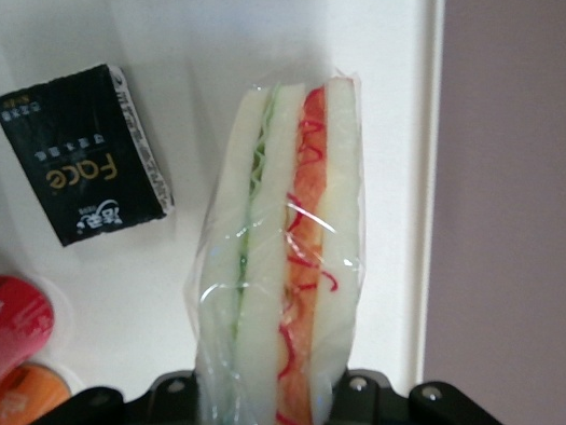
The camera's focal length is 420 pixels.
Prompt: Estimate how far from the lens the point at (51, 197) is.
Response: 19.2 cm

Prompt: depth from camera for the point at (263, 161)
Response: 13.5 cm

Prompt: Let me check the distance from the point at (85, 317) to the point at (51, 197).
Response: 8.2 cm

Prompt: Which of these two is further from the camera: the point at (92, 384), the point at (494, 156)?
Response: The point at (92, 384)

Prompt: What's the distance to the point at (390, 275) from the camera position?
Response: 23.4 cm

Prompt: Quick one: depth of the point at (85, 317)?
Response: 24.1 cm

